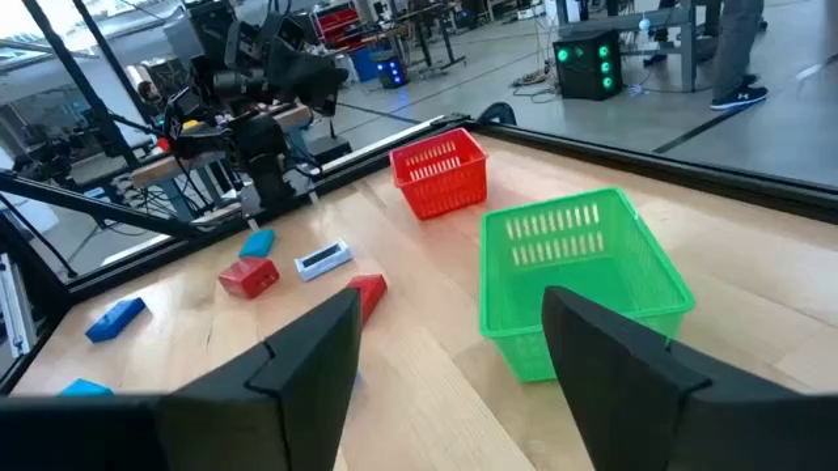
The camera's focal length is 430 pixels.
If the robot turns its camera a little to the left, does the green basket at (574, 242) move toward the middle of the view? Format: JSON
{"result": "no"}
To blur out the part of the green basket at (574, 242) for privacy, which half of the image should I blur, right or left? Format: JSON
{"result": "right"}
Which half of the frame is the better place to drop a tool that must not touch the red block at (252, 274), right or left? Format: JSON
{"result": "right"}
